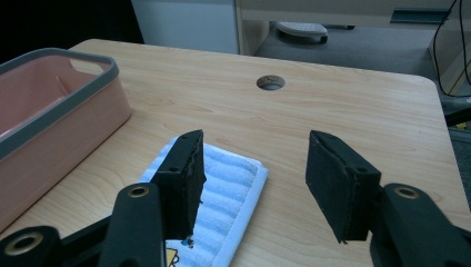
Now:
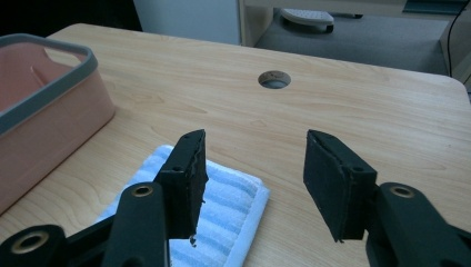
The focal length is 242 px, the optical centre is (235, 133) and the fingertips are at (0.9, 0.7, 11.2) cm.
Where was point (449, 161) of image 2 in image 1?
[418, 144]
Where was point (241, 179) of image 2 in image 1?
[244, 161]
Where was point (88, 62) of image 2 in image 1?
[111, 70]
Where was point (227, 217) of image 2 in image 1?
[232, 190]
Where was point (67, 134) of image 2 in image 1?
[93, 130]
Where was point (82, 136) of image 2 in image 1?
[105, 133]
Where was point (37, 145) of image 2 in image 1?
[70, 138]
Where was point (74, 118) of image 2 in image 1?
[100, 117]
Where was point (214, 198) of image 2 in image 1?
[222, 177]
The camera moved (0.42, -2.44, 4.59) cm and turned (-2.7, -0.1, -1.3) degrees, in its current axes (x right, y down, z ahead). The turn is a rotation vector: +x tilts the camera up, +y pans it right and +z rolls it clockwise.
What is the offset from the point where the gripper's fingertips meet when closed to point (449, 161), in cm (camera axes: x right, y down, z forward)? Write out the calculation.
In image 1: (418, 144)
Lens distortion: small
With the camera's turn undone = (418, 144) rotated by (2.7, 0.1, 1.3) degrees = (418, 137)
Shift in x = 418 − 449 = -31 px
Pixels from centre = 418 − 235 = 183 px
Depth = (focal length × move right − pixels from centre × move ahead) ÷ shift = (242 × 0.42 − 183 × 4.59) ÷ (-31) = (101.64 − 839.97) ÷ (-31) = -738.33 ÷ (-31) = 23.8 cm
Right of the camera ≈ 21.3 cm
Down from the camera ≈ 2.8 cm
From the fingertips = (right, down, depth) − fingertips = (21.3, 2.8, 23.8) − (0.9, 0.7, 11.2) = (20.4, 2.1, 12.6) cm
Between the fingers? no
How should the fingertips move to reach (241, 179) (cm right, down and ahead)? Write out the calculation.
In image 1: (244, 161)
Lens distortion: small
With the camera's turn undone = (244, 161) rotated by (2.7, 0.1, 1.3) degrees = (244, 150)
Shift in y = 150 − 179 = -29 px
Pixels from centre = 150 − 133 = 17 px
Depth = (focal length × move down − pixels from centre × move ahead) ÷ shift = (242 × (-2.44) − 17 × 4.59) ÷ (-29) = (-590.48 − 78.03) ÷ (-29) = -668.51 ÷ (-29) = 23.1 cm
Right of the camera = (x − centre x) × depth ÷ focal length = (241 − 235) × 23.1 ÷ 242 = 0.6 cm
Down from the camera = (y − centre y) × depth ÷ focal length = (179 − 133) × 23.1 ÷ 242 = 4.4 cm
From the fingertips = (right, down, depth) − fingertips = (0.6, 4.4, 23.1) − (0.9, 0.7, 11.2) = (-0.3, 3.7, 11.9) cm
Between the fingers? no
